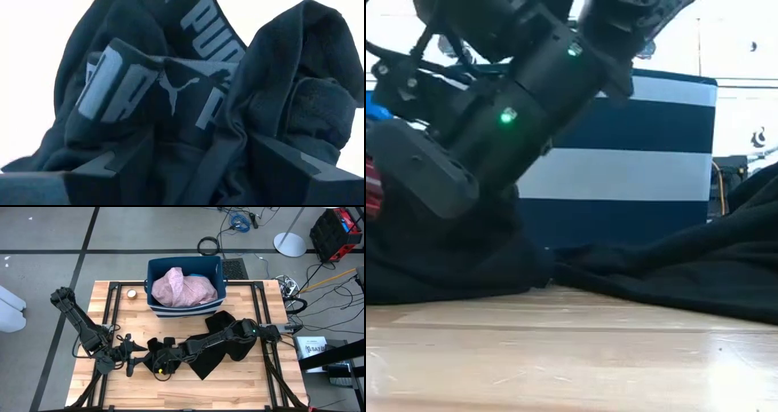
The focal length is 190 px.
To aim the arm at the lettered waistband cloth seen at (170, 85), jog it 17 mm to the left and 31 mm up.
The scene depth at the lettered waistband cloth seen at (170, 85) is 96 mm.
